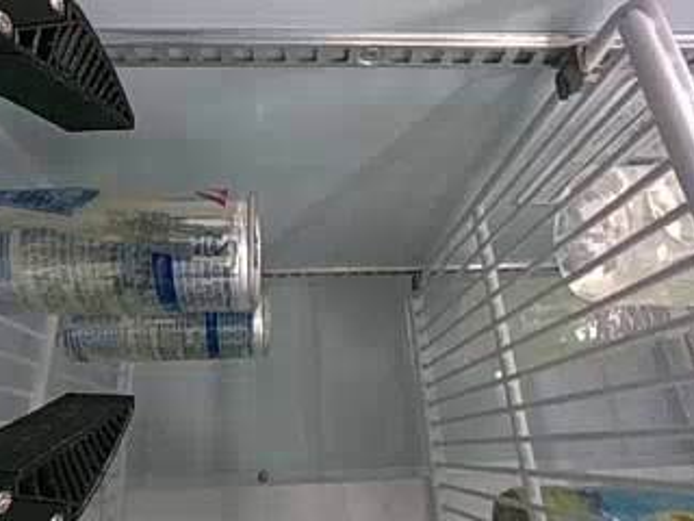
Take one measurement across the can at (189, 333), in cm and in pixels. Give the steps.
Physical size ≈ 13.1 cm
Endpoints: (61, 345), (267, 327)
Apparent size = √((267 - 61)² + (345 - 327)²) = 207 px
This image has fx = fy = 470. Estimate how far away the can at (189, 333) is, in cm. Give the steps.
Distance from the camera = focal length · physical size / apparent size = 470 · 13.1 / 207 = 29.7 cm
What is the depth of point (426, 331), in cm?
44.6
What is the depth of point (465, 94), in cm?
23.6
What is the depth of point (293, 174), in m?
0.304
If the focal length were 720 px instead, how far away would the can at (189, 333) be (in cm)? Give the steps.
Distance from the camera = focal length · physical size / apparent size = 720 · 13.1 / 207 = 45.6 cm
